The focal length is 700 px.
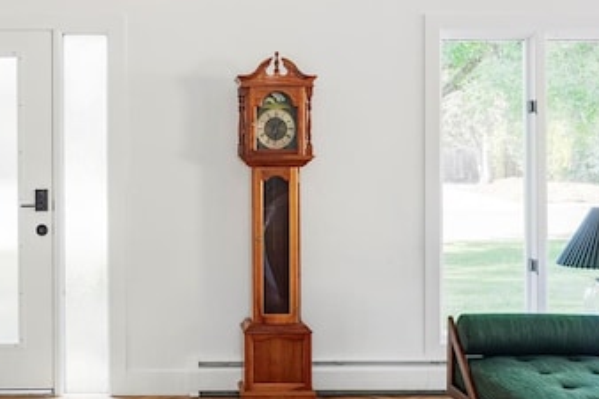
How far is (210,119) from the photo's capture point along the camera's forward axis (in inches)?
142

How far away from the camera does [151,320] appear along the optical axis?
361 centimetres

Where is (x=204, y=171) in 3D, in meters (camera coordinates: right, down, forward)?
(-0.50, -0.15, 3.62)

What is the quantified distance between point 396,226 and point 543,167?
835mm

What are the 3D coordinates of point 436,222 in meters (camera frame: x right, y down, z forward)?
(0.71, 0.12, 3.80)

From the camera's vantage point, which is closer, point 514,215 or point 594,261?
point 594,261

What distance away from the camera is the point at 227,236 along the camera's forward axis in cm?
365

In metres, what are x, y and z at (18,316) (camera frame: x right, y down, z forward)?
(-1.45, 0.60, 3.53)

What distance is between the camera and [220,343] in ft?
12.0

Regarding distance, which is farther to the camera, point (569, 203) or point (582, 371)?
point (569, 203)

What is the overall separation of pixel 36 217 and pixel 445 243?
2.18 meters

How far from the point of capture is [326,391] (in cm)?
370

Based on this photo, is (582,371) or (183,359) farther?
(183,359)

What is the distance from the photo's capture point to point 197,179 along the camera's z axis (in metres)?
3.62

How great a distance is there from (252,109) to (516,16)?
1.52m

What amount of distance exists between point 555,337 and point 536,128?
135 centimetres

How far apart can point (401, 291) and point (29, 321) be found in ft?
6.37

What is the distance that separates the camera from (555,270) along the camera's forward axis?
12.9ft

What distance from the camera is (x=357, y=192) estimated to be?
3.74 m

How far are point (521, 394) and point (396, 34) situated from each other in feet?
6.54

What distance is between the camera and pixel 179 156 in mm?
3603
